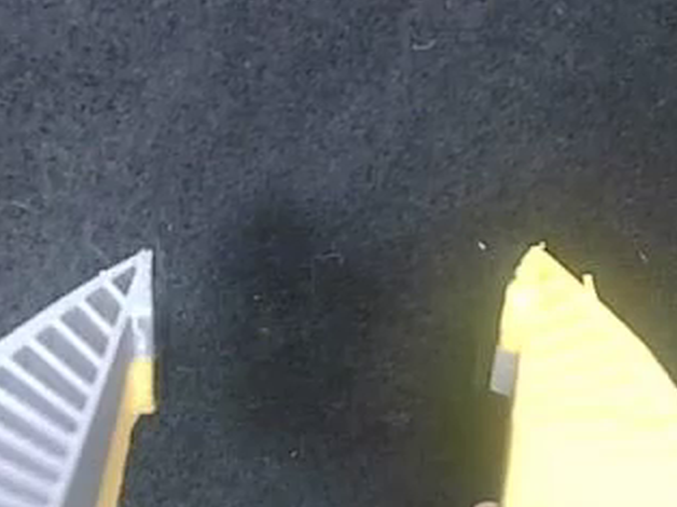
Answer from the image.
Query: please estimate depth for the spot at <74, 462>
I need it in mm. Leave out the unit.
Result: 91
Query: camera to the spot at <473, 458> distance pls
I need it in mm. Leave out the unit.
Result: 155
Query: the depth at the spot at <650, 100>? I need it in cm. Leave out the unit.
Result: 14.9
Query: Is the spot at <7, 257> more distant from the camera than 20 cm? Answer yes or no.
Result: No.
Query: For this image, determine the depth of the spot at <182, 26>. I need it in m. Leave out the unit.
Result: 0.137
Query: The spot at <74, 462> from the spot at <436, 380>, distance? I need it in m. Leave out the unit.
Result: 0.072
